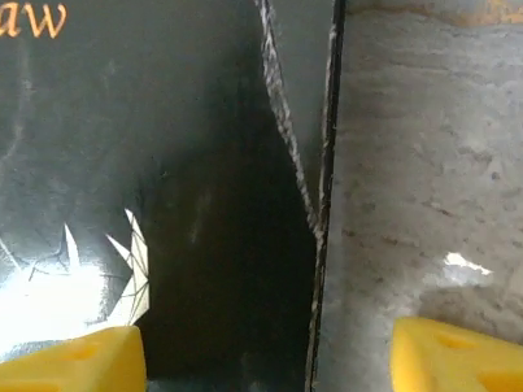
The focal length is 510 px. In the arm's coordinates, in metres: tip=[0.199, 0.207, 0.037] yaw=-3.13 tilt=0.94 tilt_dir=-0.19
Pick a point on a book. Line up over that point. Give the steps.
Book: pixel (92, 29)
Going straight down, the gripper lands at: (266, 345)
Offset right in the picture ≈ -0.028 m
Offset up in the picture ≈ 0.056 m
Picture right, in the arm's axes = (cos(yaw), sin(yaw)) = (cos(-3.13), sin(-3.13)) = (-1.000, -0.012)
Picture up, in the arm's axes = (-sin(yaw), cos(yaw)) = (0.012, -1.000)
Move = offset right × picture right + offset up × picture up = -0.028 × (-1.000, -0.012) + 0.056 × (0.012, -1.000) = (0.029, -0.056) m
New position = tip + move = (0.199, 0.207) + (0.029, -0.056) = (0.228, 0.151) m
Distance to move = √(0.029² + (-0.056)²) = 0.063 m
Lined up to begin with (within 0.02 m)? 0.063 ≥ 0.02, so no
